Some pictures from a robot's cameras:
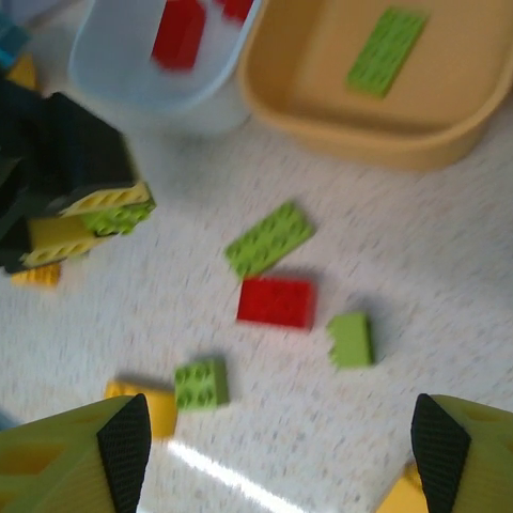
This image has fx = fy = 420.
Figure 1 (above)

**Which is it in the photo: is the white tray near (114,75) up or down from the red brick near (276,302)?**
up

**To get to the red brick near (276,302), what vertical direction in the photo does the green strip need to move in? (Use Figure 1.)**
down

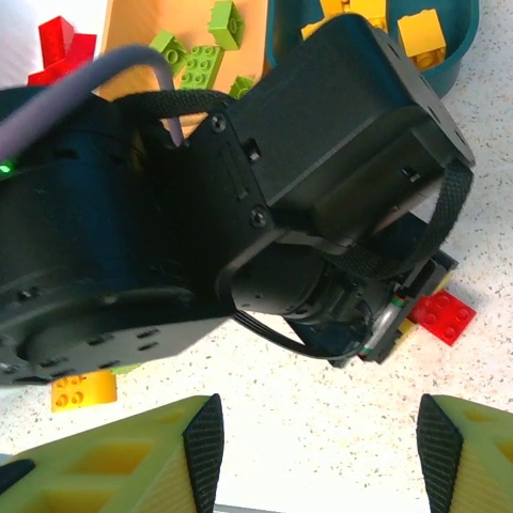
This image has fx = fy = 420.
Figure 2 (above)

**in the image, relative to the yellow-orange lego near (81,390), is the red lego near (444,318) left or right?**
right

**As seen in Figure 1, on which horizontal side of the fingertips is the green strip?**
right

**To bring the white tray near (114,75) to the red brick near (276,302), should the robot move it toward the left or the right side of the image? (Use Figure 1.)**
right

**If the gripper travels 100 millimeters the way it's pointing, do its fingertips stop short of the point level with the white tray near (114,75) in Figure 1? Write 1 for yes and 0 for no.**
1

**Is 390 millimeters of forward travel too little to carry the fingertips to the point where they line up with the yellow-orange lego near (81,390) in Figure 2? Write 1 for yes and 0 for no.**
0

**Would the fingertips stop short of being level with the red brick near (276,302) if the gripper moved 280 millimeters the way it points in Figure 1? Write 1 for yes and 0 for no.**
0

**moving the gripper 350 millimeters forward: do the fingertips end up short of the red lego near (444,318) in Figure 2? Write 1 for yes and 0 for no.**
0

